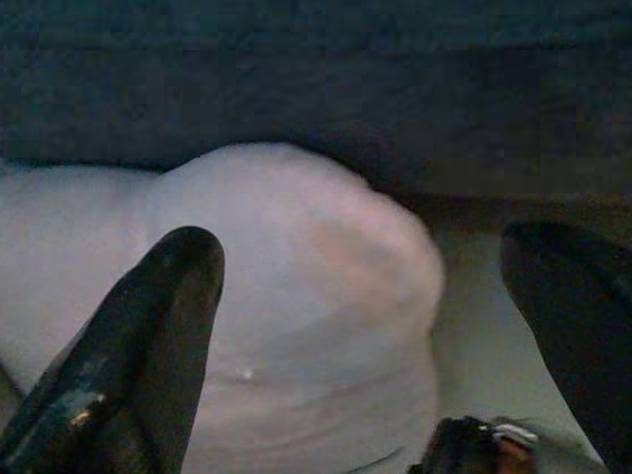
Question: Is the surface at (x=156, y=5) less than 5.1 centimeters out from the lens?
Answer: Nope

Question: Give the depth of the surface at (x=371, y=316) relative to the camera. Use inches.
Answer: Roughly 7.3 inches from the viewpoint.

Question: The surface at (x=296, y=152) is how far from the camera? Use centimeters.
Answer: It's 16.9 centimeters away.

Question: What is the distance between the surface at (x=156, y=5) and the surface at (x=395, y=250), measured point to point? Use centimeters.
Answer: Straight line: 10.9 centimeters.

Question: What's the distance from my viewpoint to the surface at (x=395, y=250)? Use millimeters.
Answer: 166 millimeters, roughly.

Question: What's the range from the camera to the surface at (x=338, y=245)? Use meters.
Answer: That's 0.161 meters.

